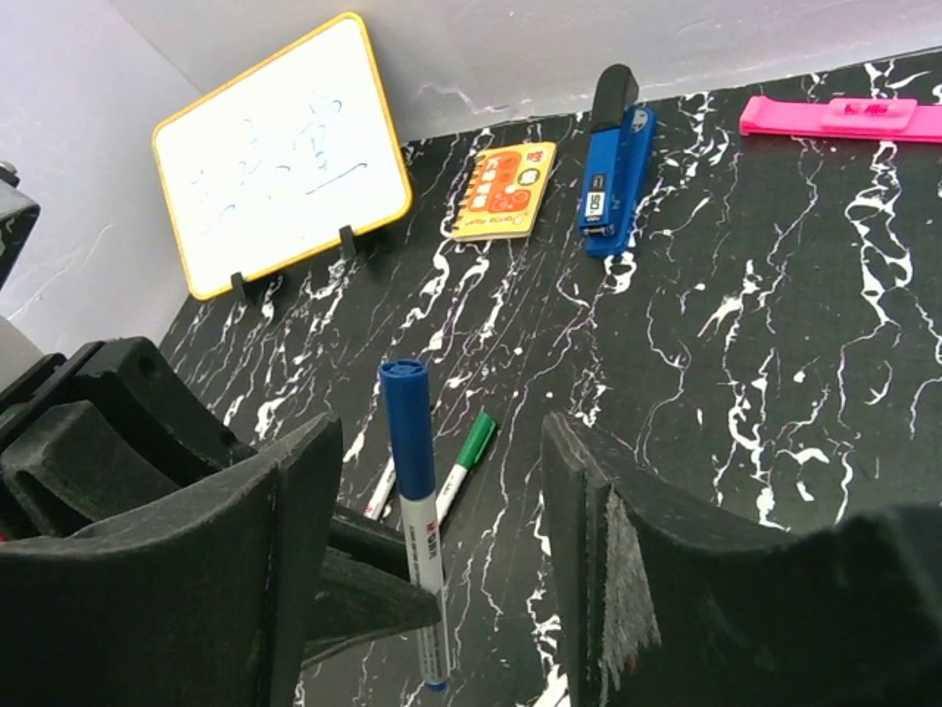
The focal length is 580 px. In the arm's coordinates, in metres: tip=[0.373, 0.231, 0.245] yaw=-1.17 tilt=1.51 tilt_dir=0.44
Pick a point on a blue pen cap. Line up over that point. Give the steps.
Blue pen cap: pixel (404, 379)
Going straight down, the gripper lands at: (440, 424)
Offset right in the picture ~ 0.000 m
Offset up in the picture ~ 0.004 m
Picture right, in the arm's axes = (cos(yaw), sin(yaw)) = (cos(-1.17), sin(-1.17)) = (0.390, -0.921)
Picture up, in the arm's axes = (-sin(yaw), cos(yaw)) = (0.921, 0.390)
Move = offset right * picture right + offset up * picture up = 0.000 * (0.390, -0.921) + 0.004 * (0.921, 0.390) = (0.004, 0.002) m
New position = tip + move = (0.373, 0.231) + (0.004, 0.002) = (0.377, 0.233) m
Length of the move = sqrt(0.004**2 + 0.002**2) = 0.004 m
Lined up already (within 0.02 m)? 0.004 < 0.02, so yes
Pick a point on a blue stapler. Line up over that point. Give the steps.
Blue stapler: pixel (623, 125)
Going straight down, the gripper lands at: (440, 424)
Offset right in the picture ~ 0.052 m
Offset up in the picture ~ 0.325 m
Picture right, in the arm's axes = (cos(yaw), sin(yaw)) = (cos(-1.17), sin(-1.17)) = (0.390, -0.921)
Picture up, in the arm's axes = (-sin(yaw), cos(yaw)) = (0.921, 0.390)
Move = offset right * picture right + offset up * picture up = 0.052 * (0.390, -0.921) + 0.325 * (0.921, 0.390) = (0.320, 0.079) m
New position = tip + move = (0.373, 0.231) + (0.320, 0.079) = (0.693, 0.310) m
Length of the move = sqrt(0.320**2 + 0.079**2) = 0.330 m
Lined up already (within 0.02 m)? 0.330 >= 0.02, so no
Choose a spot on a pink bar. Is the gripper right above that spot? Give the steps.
Pink bar: pixel (864, 118)
Going straight down, the gripper lands at: (440, 424)
Offset right in the picture ~ 0.196 m
Offset up in the picture ~ 0.272 m
Picture right, in the arm's axes = (cos(yaw), sin(yaw)) = (cos(-1.17), sin(-1.17)) = (0.390, -0.921)
Picture up, in the arm's axes = (-sin(yaw), cos(yaw)) = (0.921, 0.390)
Move = offset right * picture right + offset up * picture up = 0.196 * (0.390, -0.921) + 0.272 * (0.921, 0.390) = (0.327, -0.074) m
New position = tip + move = (0.373, 0.231) + (0.327, -0.074) = (0.700, 0.157) m
Length of the move = sqrt(0.327**2 + (-0.074)**2) = 0.335 m
Lined up (within 0.02 m)? 0.335 >= 0.02, so no
